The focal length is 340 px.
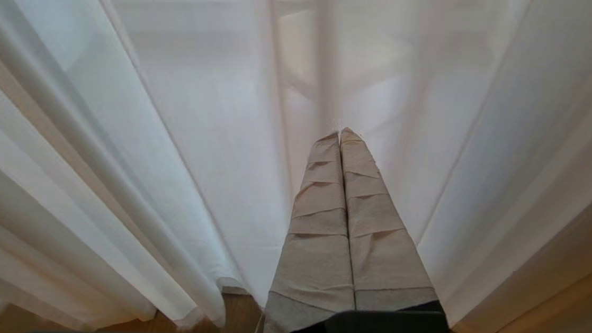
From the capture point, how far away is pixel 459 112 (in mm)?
479

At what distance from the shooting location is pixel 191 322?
1087mm

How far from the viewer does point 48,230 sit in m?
0.72

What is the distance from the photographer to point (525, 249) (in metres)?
0.63

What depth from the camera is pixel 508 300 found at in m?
0.76

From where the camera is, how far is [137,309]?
3.572 ft

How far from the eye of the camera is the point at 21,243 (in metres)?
0.75
